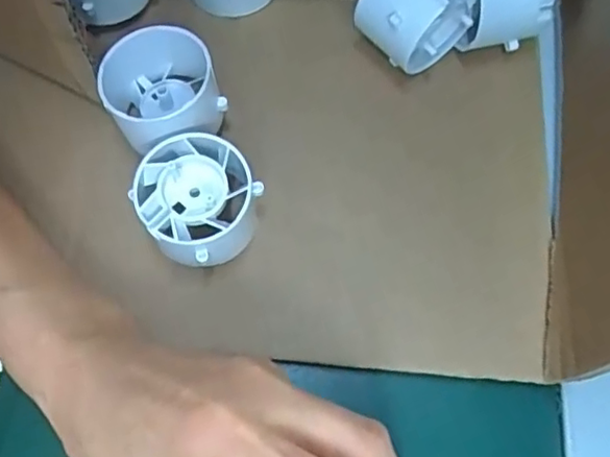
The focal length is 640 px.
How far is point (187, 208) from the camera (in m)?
0.255
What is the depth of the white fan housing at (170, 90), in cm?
28.6
